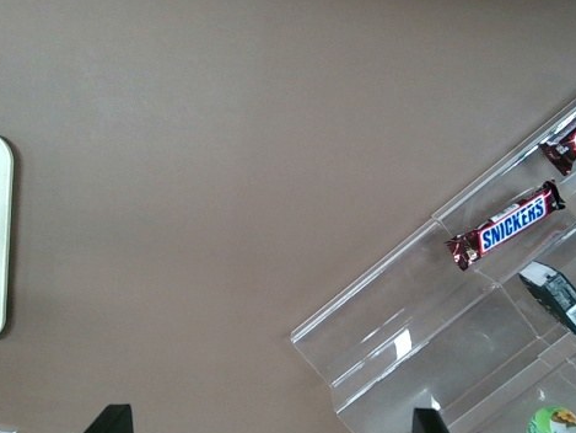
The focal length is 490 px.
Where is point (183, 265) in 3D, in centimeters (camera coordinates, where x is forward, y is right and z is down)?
(59.6, -12.6, 5.9)

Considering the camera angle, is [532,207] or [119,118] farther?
[119,118]

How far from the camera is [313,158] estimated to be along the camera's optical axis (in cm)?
57.6

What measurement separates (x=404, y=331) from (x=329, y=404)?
133 mm

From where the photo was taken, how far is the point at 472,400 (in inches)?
23.11

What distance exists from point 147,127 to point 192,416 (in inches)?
14.14

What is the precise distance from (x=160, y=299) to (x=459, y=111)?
16.59 inches

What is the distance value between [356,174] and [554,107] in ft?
0.783

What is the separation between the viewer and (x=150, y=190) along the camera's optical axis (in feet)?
1.936

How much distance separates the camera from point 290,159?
0.577 meters

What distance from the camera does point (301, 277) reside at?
0.591 m

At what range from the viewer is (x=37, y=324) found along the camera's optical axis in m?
0.613

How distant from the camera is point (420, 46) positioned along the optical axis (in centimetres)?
55.6

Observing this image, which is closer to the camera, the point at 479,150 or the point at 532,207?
the point at 532,207

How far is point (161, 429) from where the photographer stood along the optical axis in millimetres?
615

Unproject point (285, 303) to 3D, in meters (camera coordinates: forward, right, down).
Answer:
(0.594, -0.003, 0.106)

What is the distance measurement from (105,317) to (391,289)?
352 millimetres

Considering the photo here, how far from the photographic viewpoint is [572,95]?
553mm

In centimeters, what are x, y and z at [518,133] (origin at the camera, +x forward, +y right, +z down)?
(56.1, 26.8, -9.6)

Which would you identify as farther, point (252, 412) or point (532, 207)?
point (252, 412)

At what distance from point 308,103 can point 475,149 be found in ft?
0.664
